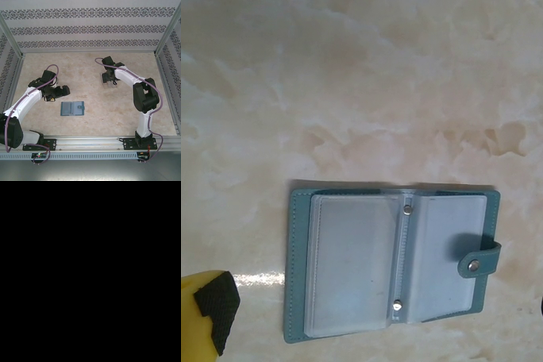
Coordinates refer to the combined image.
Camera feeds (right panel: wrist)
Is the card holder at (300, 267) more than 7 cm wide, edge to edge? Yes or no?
yes

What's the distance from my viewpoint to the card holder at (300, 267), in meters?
0.195

